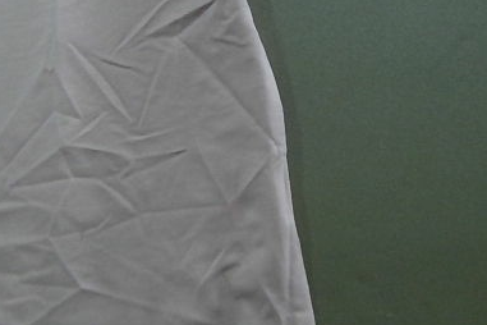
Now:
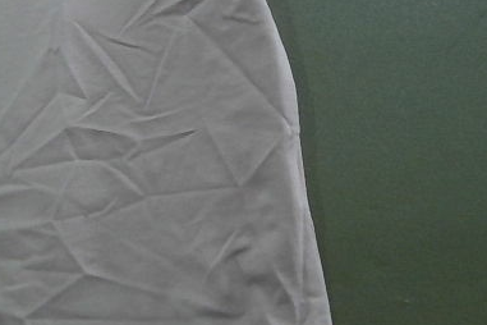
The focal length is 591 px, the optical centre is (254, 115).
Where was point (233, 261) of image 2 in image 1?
[222, 277]
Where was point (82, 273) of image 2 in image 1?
[78, 287]
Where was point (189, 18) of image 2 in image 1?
[180, 40]
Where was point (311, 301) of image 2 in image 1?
[297, 315]
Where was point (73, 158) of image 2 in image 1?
[68, 176]
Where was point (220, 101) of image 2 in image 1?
[210, 121]
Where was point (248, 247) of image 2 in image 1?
[237, 263]
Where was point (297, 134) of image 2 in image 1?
[283, 155]
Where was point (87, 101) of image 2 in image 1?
[81, 121]
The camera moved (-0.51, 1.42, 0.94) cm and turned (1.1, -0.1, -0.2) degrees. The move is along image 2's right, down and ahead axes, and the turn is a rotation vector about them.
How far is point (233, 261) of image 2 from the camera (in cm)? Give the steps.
Same point in image 1: (222, 277)
Lens distortion: small
With the camera's turn undone = (222, 277) rotated by (-1.1, 0.1, 0.2) degrees = (222, 289)
Disparity in y = 289 - 261 = 28 px
Pixels from centre = 289 - 115 = 174 px
Depth = (focal length · move down - pixels from centre · move ahead) / disparity = (591 · 1.42 - 174 · 0.94) / 28 = (839.22 - 163.56) / 28 = 675.66 / 28 = 24.1 cm
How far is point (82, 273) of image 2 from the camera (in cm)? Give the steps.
Same point in image 1: (78, 287)
Lens distortion: small
With the camera's turn undone = (78, 287) rotated by (-1.1, 0.1, 0.2) degrees = (77, 299)
Disparity in y = 299 - 273 = 26 px
Pixels from centre = 299 - 115 = 184 px
Depth = (focal length · move down - pixels from centre · move ahead) / disparity = (591 · 1.42 - 184 · 0.94) / 26 = (839.22 - 172.96) / 26 = 666.26 / 26 = 25.6 cm
